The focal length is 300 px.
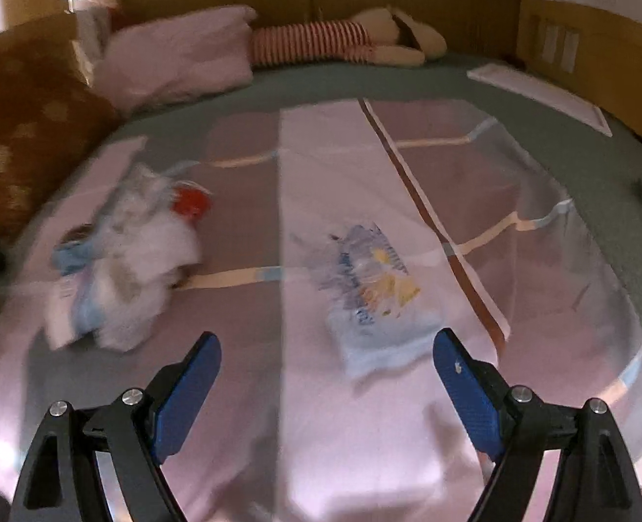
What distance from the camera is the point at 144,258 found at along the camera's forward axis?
8.30 inches

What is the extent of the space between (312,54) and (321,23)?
0.154 metres

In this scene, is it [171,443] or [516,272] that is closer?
[171,443]

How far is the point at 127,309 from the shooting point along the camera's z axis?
0.657ft

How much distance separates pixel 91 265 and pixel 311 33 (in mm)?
937

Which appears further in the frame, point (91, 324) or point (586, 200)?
point (586, 200)

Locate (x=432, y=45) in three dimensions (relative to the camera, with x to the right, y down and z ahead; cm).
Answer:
(37.4, -73.3, 78.0)

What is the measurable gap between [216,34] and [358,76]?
1.496ft

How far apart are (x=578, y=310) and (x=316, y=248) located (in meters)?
0.252

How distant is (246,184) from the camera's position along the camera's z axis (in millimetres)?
342

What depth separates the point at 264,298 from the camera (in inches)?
9.22

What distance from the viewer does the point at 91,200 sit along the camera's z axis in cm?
36.6

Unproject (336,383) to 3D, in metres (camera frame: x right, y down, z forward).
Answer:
(0.010, 0.080, 0.184)

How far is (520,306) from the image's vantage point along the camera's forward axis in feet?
0.675

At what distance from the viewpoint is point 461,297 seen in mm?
220

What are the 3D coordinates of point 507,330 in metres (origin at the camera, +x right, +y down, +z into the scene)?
(0.133, 0.050, 0.181)

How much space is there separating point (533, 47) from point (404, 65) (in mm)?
922

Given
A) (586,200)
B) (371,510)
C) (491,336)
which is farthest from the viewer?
(586,200)

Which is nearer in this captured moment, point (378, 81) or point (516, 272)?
point (516, 272)

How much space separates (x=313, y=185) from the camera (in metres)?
0.332

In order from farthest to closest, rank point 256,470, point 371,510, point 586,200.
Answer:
point 586,200, point 256,470, point 371,510

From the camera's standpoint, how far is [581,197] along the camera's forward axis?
1.002 feet

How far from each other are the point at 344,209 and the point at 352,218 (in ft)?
0.053
